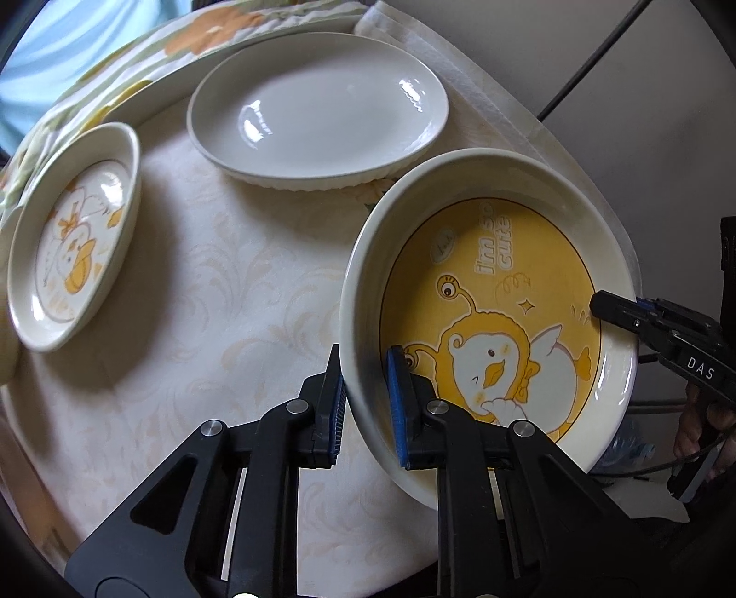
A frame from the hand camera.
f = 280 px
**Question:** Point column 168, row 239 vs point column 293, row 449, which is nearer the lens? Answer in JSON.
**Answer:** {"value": "point column 293, row 449"}

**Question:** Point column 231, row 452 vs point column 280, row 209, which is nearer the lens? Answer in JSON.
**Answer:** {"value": "point column 231, row 452"}

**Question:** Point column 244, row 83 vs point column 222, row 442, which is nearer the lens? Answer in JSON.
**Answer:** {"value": "point column 222, row 442"}

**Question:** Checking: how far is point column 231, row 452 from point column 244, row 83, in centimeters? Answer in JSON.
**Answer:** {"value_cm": 25}

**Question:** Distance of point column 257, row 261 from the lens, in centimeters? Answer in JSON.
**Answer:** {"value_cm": 14}

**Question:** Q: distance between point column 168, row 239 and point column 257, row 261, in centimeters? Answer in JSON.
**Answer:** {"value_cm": 6}

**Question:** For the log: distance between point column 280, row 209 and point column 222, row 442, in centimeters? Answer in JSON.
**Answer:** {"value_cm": 13}

